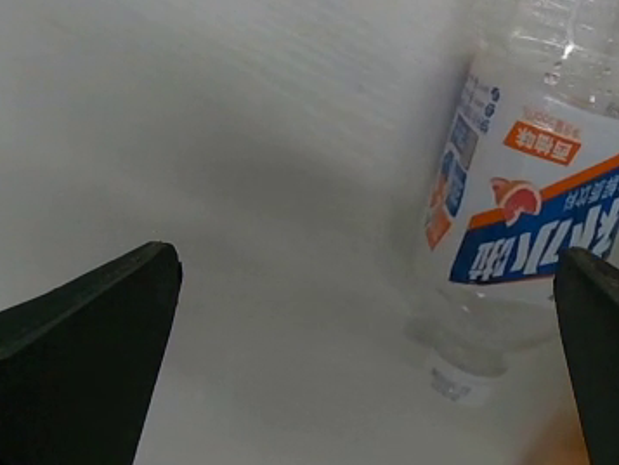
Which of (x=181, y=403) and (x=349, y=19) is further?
(x=181, y=403)

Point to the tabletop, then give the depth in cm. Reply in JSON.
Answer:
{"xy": [106, 21], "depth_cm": 25.6}

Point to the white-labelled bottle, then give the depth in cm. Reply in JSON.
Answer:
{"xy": [548, 196], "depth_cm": 21.3}

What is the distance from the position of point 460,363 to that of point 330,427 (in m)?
0.09

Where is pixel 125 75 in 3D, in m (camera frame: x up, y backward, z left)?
(0.060, -0.264, 0.069)

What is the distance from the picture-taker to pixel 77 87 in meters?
0.27

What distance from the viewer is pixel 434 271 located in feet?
0.79

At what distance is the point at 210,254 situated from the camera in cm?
29.2

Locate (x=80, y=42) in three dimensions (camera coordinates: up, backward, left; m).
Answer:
(0.071, -0.260, 0.085)

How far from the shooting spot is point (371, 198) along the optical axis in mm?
280

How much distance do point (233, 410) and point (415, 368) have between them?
8.5 centimetres

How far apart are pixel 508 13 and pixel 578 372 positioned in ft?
0.54

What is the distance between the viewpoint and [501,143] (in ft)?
0.69

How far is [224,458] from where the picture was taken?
33.3 cm

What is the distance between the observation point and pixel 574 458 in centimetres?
30.3

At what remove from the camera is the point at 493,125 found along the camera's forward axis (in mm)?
213

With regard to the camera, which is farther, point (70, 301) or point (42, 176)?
point (42, 176)

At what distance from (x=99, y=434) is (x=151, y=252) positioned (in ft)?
0.13
